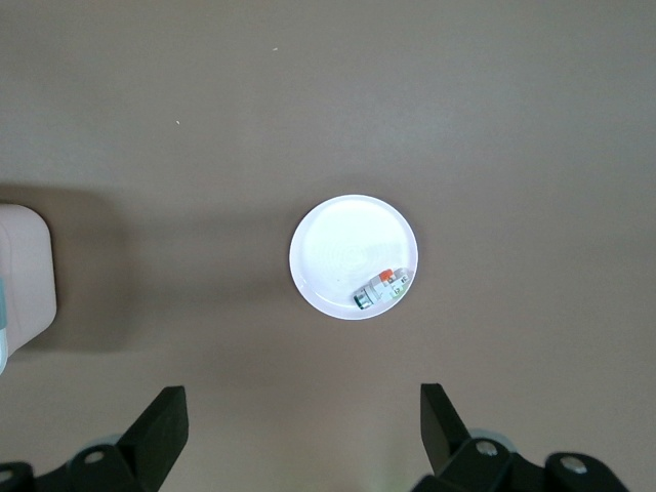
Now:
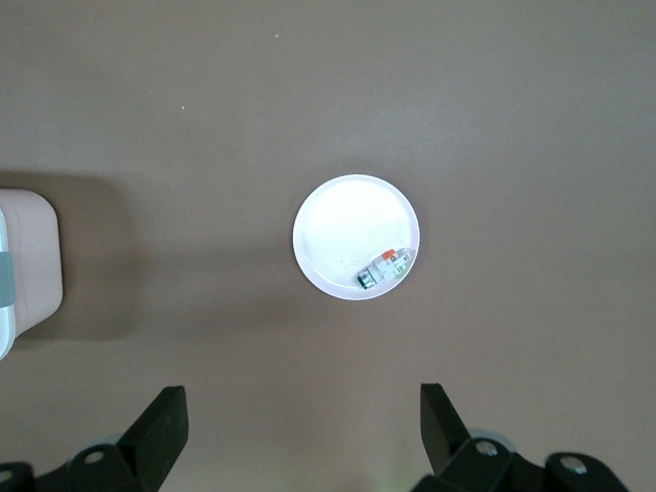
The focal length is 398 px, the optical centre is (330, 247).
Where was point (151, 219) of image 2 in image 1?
[145, 235]
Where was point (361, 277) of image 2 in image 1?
[357, 297]
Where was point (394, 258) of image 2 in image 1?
[391, 280]
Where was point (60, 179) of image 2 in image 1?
[53, 193]
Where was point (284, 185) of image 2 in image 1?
[281, 202]
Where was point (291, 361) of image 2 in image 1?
[286, 376]
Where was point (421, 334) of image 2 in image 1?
[417, 352]
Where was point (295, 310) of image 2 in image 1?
[291, 326]
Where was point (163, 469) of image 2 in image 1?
on the gripper
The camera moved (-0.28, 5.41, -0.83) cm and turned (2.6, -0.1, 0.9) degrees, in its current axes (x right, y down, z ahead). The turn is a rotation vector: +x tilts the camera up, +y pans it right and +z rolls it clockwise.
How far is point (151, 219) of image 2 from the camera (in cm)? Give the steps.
Same point in image 1: (145, 235)
Lens distortion: small
Without the rotation = (145, 235) rotated by (-2.6, 0.1, -0.9) degrees = (146, 256)
Parallax in y = 256 - 219 = 37 px
Pixels from centre = 256 - 247 = 9 px
Depth = (focal length × move down - pixels from centre × move ahead) / parallax = (398 × 5.41 - 9 × (-0.83)) / 37 = (2153.18 - (-7.47)) / 37 = 2160.65 / 37 = 58.4 cm
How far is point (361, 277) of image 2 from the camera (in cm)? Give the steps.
Same point in image 1: (357, 297)
Lens distortion: small
Without the rotation = (357, 297) rotated by (-2.6, 0.1, -0.9) degrees = (359, 315)
Parallax in y = 315 - 277 = 38 px
Pixels from centre = 315 - 247 = 68 px
Depth = (focal length × move down - pixels from centre × move ahead) / parallax = (398 × 5.41 - 68 × (-0.83)) / 38 = (2153.18 - (-56.44)) / 38 = 2209.62 / 38 = 58.1 cm
